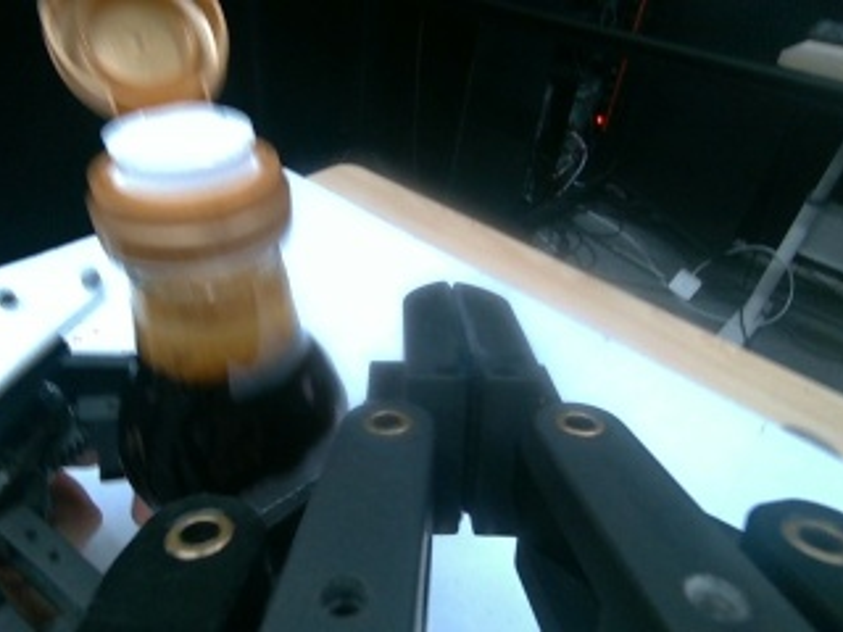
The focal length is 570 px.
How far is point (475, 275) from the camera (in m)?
0.51
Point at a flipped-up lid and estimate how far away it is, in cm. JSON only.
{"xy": [167, 69], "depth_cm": 12.3}
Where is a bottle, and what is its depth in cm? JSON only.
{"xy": [233, 401], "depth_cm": 13.5}
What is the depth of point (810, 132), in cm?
133.5
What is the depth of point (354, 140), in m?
1.46
